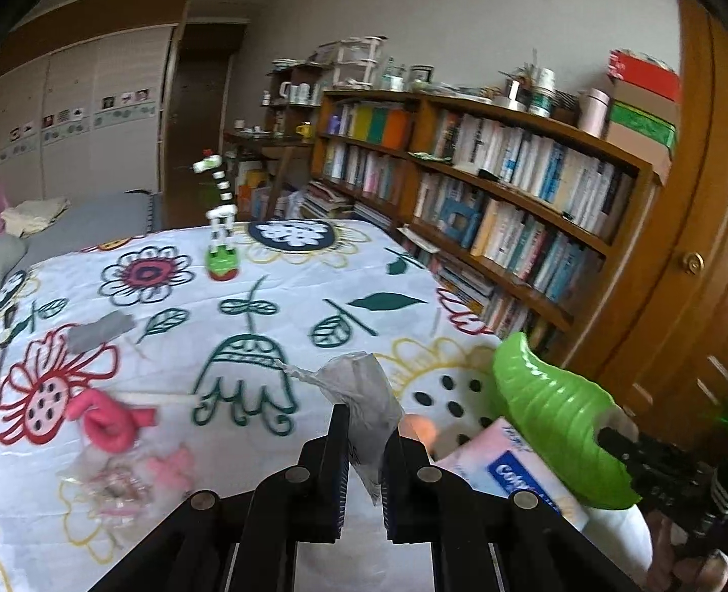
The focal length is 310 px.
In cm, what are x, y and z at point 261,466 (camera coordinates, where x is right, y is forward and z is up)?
(-7.7, 19.9, -12.5)

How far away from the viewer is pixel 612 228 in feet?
2.102

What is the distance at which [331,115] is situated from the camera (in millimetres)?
1560

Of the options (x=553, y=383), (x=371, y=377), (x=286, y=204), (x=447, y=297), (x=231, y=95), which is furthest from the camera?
(x=231, y=95)

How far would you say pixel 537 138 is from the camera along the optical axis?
0.768 m

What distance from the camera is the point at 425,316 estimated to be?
0.403 metres

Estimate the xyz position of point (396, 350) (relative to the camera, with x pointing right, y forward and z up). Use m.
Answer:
(0.035, 0.337, -0.060)

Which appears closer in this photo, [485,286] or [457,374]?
[457,374]

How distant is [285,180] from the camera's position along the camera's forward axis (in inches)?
72.95

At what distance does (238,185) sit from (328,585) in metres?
2.947

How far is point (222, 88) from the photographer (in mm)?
3805

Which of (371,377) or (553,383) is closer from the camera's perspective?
(371,377)

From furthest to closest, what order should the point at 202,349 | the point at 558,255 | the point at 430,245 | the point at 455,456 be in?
1. the point at 430,245
2. the point at 558,255
3. the point at 202,349
4. the point at 455,456

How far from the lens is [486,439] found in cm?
20.1

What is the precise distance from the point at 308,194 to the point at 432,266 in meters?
0.928

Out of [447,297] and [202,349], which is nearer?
[202,349]

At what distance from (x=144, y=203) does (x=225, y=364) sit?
1.958 meters

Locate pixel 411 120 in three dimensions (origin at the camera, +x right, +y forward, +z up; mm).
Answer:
(196, 1160, 744)

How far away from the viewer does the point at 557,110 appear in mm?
735

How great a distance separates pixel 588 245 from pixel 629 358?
1.336 feet

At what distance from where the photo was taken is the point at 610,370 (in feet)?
2.588

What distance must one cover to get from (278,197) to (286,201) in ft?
0.358

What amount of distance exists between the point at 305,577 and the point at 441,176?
47.16 inches
